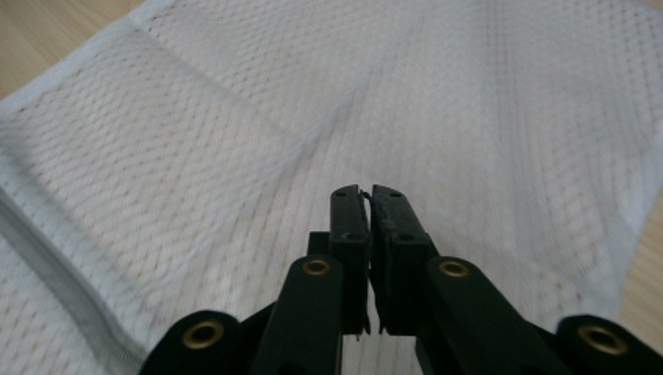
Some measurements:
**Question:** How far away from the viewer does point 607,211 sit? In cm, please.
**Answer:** about 14.7 cm

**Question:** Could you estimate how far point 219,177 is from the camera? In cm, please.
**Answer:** about 15.8 cm

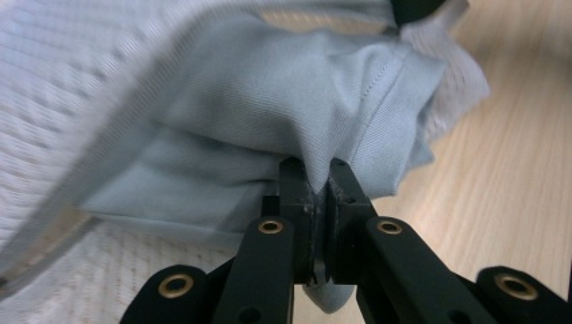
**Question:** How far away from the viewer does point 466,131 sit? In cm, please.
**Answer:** about 18.7 cm

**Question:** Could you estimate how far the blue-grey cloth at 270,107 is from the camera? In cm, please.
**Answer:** about 8.9 cm

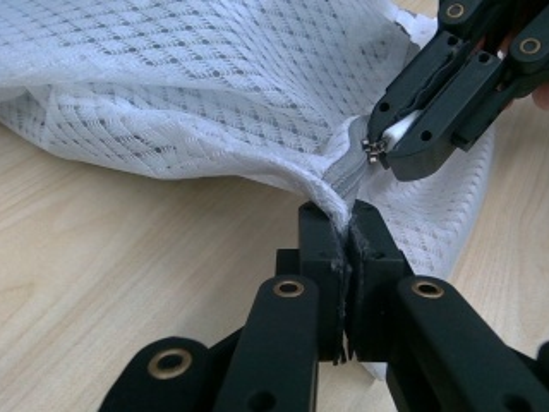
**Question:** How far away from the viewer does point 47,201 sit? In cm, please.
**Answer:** about 16.1 cm

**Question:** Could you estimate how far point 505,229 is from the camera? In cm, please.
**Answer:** about 17.6 cm

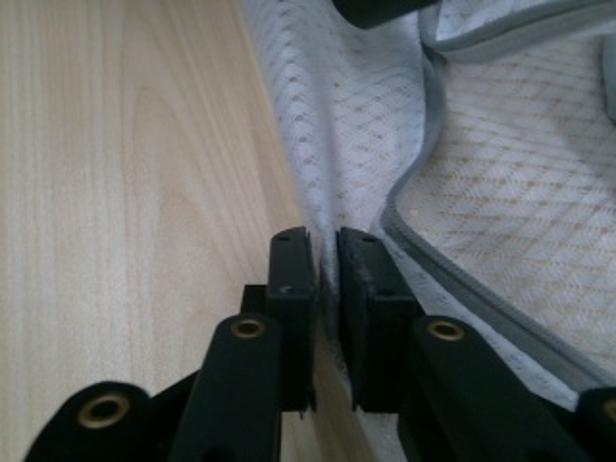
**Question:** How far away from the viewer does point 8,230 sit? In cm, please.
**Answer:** about 11.6 cm

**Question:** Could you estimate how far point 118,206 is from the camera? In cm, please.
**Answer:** about 12.1 cm

